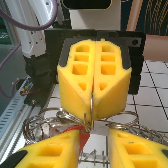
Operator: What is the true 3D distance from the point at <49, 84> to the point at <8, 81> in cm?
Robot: 18.0
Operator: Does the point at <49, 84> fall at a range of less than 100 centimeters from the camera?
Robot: yes
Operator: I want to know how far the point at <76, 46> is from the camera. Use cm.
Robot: 10.7
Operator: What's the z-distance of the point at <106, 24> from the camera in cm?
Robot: 14.4
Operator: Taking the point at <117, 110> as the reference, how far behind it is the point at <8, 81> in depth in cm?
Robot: 46.7
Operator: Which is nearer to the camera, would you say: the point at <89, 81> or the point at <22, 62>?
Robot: point at <89, 81>
